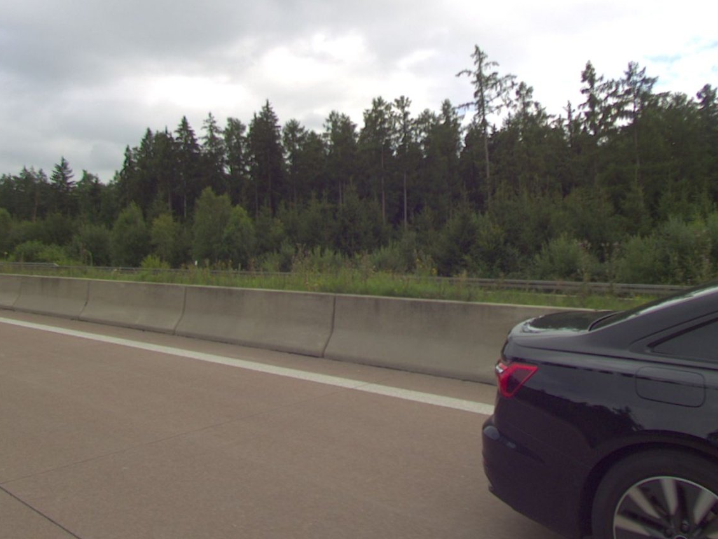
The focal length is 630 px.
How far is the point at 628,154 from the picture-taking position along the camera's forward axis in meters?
76.8

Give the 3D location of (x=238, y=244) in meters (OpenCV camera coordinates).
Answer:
(-11.72, -2.47, 61.81)

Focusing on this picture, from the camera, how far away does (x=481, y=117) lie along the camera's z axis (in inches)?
2927

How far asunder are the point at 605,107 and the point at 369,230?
36613mm

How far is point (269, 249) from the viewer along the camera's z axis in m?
62.4

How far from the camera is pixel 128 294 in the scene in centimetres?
1195

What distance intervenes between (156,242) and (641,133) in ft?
197

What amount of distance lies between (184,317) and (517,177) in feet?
218

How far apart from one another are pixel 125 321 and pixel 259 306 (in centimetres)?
361

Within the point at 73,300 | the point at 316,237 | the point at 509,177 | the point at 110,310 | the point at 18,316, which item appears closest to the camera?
the point at 110,310

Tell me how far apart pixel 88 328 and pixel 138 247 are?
68.2 metres

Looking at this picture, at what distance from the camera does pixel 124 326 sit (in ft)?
38.2

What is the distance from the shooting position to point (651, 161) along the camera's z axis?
76964mm

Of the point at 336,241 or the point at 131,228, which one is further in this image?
the point at 131,228

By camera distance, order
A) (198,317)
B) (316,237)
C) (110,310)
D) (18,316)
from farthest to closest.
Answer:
(316,237)
(18,316)
(110,310)
(198,317)

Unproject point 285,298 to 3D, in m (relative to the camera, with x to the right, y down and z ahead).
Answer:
(-1.05, 0.39, 9.07)

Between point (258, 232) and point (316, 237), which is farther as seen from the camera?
point (258, 232)

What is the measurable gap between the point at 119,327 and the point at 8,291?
236 inches

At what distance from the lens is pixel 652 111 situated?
7831cm

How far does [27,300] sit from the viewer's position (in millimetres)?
15077

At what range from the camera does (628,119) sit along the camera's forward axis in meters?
79.1

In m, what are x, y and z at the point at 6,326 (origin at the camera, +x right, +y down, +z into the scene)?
(-6.84, 1.07, 12.40)

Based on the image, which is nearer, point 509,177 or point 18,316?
point 18,316
